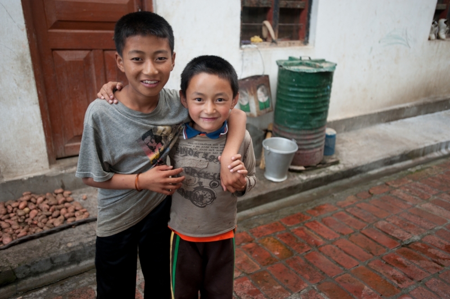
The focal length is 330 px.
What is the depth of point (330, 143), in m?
4.449
